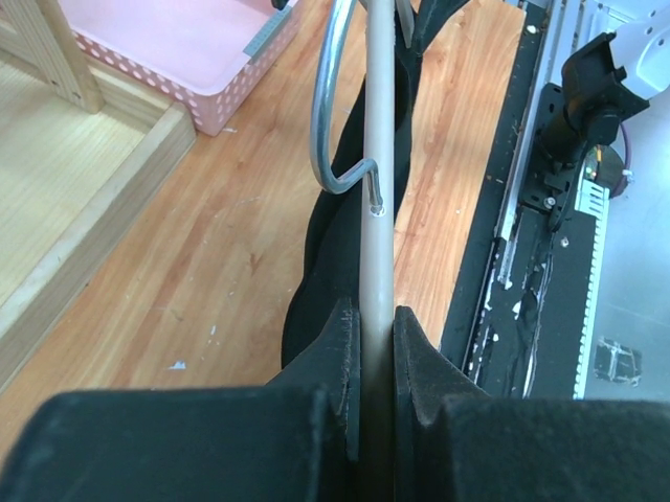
1. When you look at this photo, can you tell me which of the two, the spot at column 384, row 231 or the spot at column 542, row 291, is positioned farther away from the camera that took it?
The spot at column 542, row 291.
2. Checking: how far is the spot at column 613, row 159 from my camera right now in mm?
Roughly 557 millimeters.
3. Compare the depth of the spot at column 63, row 202 and the spot at column 635, row 51. Which is farther?
The spot at column 63, row 202.
4. I'd like the distance from the camera to the spot at column 202, row 169. In mm, please.
Roughly 487 millimeters.
5. From where this photo was taken, how far away is the spot at column 645, row 313 in mm?
Roughly 486 millimeters.
6. Kindly provide the distance between the spot at column 613, row 159 and the spot at column 542, row 291. In mm, please.
Roughly 228 millimeters.
